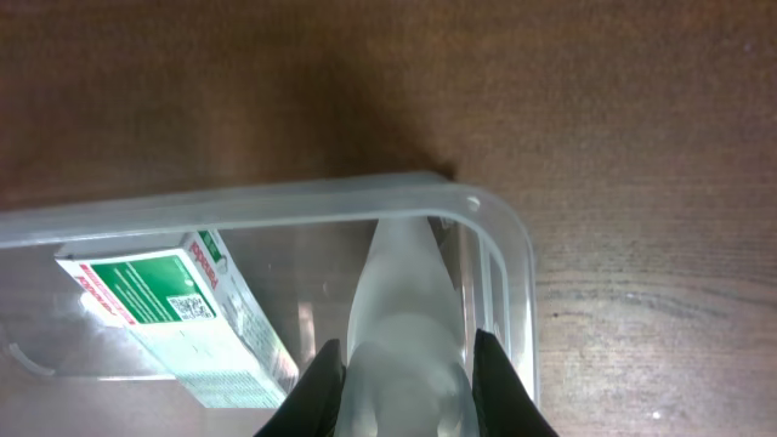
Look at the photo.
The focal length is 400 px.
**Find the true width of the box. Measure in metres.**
0.050m

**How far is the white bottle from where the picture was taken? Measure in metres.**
0.083m

